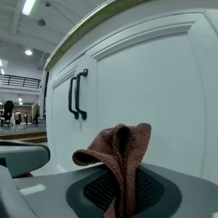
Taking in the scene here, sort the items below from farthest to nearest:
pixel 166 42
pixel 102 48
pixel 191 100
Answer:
pixel 102 48 → pixel 166 42 → pixel 191 100

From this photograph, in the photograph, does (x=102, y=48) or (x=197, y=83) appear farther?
(x=102, y=48)

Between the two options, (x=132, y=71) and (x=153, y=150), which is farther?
(x=132, y=71)

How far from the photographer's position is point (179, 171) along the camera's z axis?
0.255 feet

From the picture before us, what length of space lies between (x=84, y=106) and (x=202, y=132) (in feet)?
0.739

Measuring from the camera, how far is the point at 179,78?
0.092 m

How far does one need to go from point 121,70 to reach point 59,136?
1.070ft

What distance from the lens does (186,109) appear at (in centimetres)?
8.5

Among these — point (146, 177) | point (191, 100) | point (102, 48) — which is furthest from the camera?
point (102, 48)

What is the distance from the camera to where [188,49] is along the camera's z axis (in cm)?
8.4

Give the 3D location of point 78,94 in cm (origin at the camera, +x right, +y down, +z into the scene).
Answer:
(-6.7, -3.2, 19.2)

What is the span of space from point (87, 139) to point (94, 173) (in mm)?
141

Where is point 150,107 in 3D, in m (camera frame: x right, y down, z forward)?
(0.059, -0.003, 0.117)

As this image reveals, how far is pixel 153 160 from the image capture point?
10.5cm

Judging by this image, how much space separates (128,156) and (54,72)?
475 mm

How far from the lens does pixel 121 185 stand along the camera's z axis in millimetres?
71

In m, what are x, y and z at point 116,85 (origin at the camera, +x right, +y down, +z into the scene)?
(0.014, -0.043, 0.160)

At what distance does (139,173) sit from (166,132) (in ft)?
0.214

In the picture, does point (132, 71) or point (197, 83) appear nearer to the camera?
point (197, 83)

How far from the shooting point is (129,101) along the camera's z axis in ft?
0.459

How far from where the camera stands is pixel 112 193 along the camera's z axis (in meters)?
0.072

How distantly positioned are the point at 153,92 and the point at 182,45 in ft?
0.292

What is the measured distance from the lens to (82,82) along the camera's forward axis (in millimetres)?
225
